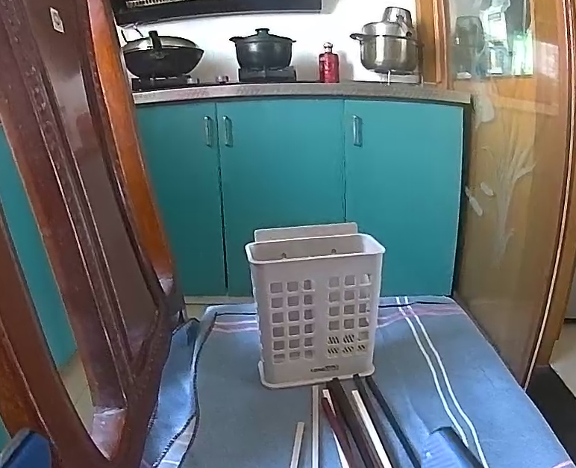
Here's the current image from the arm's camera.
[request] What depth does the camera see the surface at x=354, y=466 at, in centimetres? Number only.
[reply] 37.7
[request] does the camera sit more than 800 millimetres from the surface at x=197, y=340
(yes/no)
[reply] No.
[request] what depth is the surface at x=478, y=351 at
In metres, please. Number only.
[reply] 0.540
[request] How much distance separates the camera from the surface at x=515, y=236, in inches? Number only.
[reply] 47.3
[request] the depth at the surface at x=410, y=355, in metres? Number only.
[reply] 0.550
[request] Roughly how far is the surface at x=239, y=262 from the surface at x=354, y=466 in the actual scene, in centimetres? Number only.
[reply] 130.0
